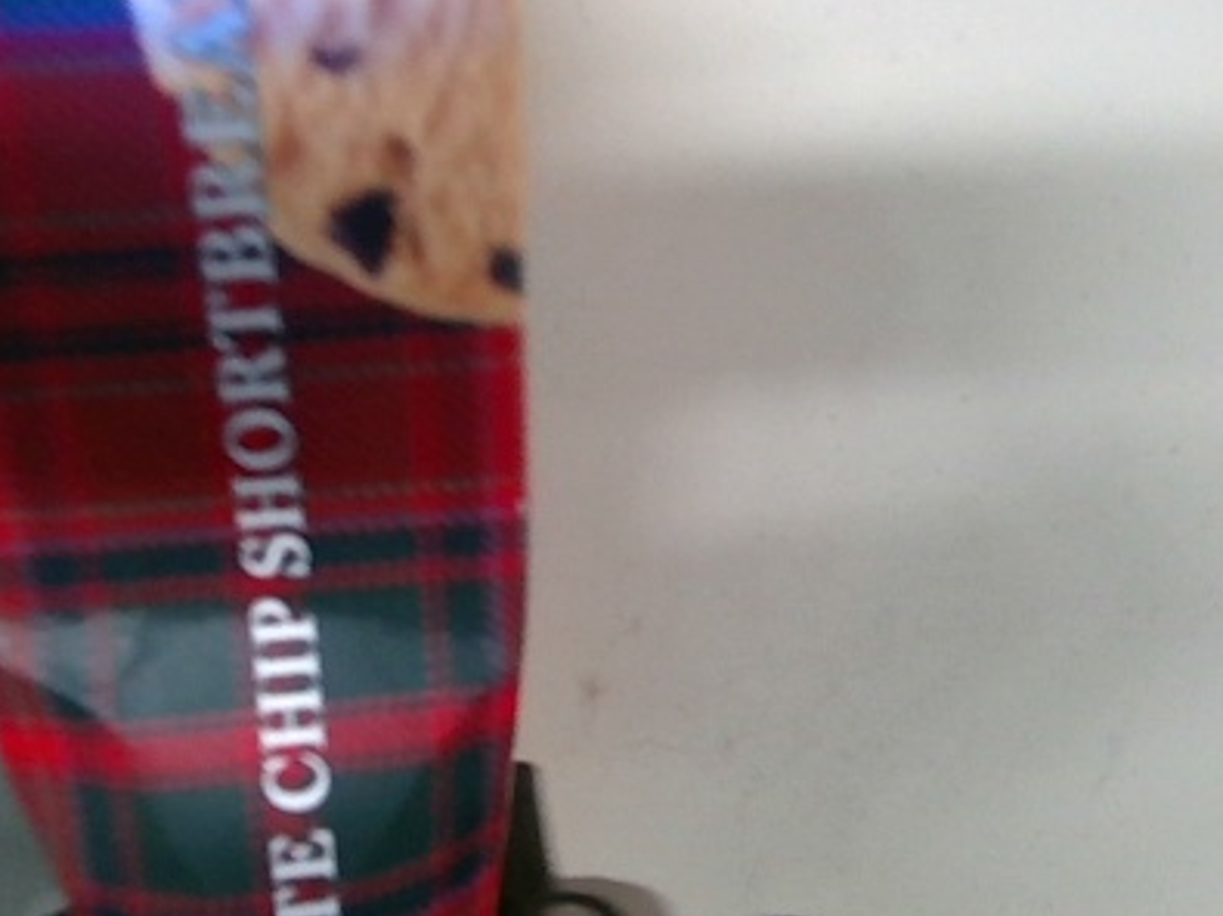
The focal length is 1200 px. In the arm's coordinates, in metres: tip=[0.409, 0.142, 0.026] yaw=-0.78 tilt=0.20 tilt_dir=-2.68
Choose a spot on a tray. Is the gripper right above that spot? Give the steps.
Tray: pixel (958, 468)
Spot straight below the gripper: (365, 731)
Gap right in the picture: about 0.080 m
Gap up in the picture: about 0.044 m
Picture right, in the arm's axes = (cos(yaw), sin(yaw)) = (cos(-0.78), sin(-0.78)) = (0.711, -0.703)
Picture up, in the arm's axes = (-sin(yaw), cos(yaw)) = (0.703, 0.711)
Move = gap right * picture right + gap up * picture up = 0.080 * (0.711, -0.703) + 0.044 * (0.703, 0.711) = (0.088, -0.025) m
Target = tip + move = (0.409, 0.142) + (0.088, -0.025) = (0.497, 0.117) m
Distance to move = sqrt(0.088^2 + (-0.025)^2) = 0.091 m
Lined up (within 0.02 m)? 0.091 >= 0.02, so no
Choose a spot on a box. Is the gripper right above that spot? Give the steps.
Box: pixel (215, 440)
Spot straight below the gripper: (365, 731)
Gap right in the picture: about 0.003 m
Gap up in the picture: about 0.081 m
Picture right, in the arm's axes = (cos(yaw), sin(yaw)) = (cos(-0.78), sin(-0.78)) = (0.711, -0.703)
Picture up, in the arm's axes = (-sin(yaw), cos(yaw)) = (0.703, 0.711)
Move = gap right * picture right + gap up * picture up = 0.003 * (0.711, -0.703) + 0.081 * (0.703, 0.711) = (0.059, 0.055) m
Target = tip + move = (0.409, 0.142) + (0.059, 0.055) = (0.468, 0.197) m
Distance to move = sqrt(0.059^2 + 0.055^2) = 0.081 m
Lined up (within 0.02 m)? 0.081 >= 0.02, so no
